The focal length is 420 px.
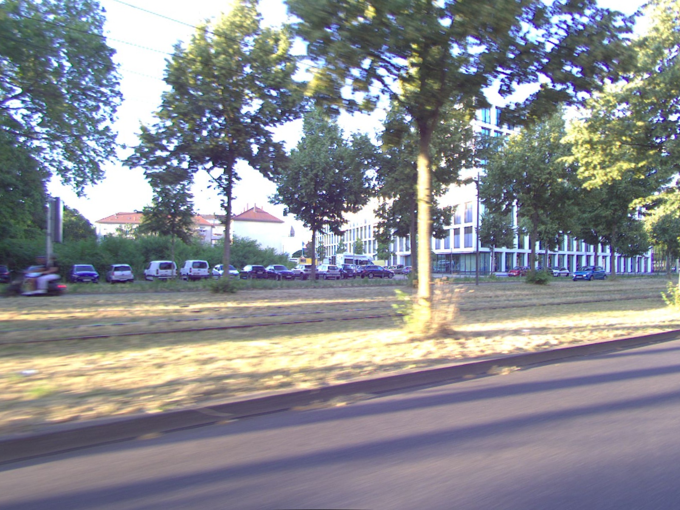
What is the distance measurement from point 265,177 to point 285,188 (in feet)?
40.5

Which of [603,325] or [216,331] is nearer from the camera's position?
[216,331]

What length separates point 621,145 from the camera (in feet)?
41.7

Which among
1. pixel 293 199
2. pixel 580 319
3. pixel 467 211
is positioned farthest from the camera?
pixel 467 211

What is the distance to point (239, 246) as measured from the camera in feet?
174

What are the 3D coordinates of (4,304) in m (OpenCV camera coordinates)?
(-9.51, 1.35, 11.48)

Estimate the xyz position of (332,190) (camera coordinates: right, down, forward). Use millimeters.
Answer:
(-567, -4709, 31930)

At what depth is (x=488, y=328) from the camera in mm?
7717

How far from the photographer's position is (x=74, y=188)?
95.0ft

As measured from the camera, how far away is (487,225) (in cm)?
4133

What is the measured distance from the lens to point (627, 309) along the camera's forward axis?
1180cm

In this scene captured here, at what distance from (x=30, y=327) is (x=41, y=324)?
0.50m

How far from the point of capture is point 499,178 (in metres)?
27.3

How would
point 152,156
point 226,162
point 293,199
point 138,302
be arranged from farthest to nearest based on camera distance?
point 293,199
point 226,162
point 152,156
point 138,302

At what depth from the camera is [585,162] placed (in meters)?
13.1

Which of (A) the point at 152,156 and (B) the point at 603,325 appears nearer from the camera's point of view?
(B) the point at 603,325

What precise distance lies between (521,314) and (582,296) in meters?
8.08

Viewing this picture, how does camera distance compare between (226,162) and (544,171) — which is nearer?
(226,162)

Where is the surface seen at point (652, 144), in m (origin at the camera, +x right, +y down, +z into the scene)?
(9.30, -3.16, 12.89)

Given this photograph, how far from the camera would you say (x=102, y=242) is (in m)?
40.2

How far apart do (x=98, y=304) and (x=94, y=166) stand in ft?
68.4

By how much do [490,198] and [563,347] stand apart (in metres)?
23.5

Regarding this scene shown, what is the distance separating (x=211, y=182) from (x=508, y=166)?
19.0 m
